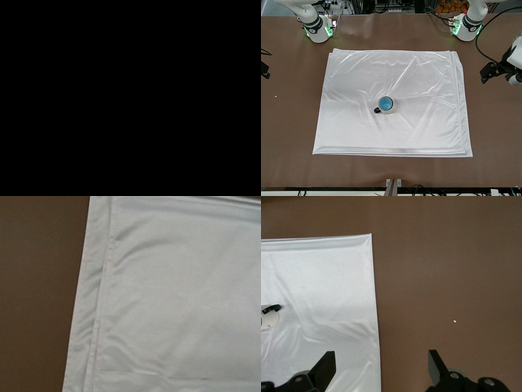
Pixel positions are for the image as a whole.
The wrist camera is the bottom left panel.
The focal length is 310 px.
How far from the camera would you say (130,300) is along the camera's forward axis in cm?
60.2

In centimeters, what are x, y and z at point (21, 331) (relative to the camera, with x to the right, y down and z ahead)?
(-21.5, 7.4, 59.4)

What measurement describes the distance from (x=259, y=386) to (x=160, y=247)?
13.50 inches

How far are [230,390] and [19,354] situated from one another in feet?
1.397

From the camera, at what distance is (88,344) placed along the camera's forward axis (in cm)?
60.1

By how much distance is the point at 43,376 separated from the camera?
59.9cm

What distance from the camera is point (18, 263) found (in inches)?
23.19

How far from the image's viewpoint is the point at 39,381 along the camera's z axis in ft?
1.964

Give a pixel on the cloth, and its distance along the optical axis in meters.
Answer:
(194, 281), 0.608 meters

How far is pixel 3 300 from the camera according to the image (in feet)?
1.935

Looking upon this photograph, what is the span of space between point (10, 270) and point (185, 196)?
364mm

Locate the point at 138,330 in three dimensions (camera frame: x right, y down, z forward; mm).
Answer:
(16, 71, 605)

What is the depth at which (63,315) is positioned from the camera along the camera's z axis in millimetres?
597

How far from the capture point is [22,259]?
58.9cm

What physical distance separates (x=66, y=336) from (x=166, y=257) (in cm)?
24.8
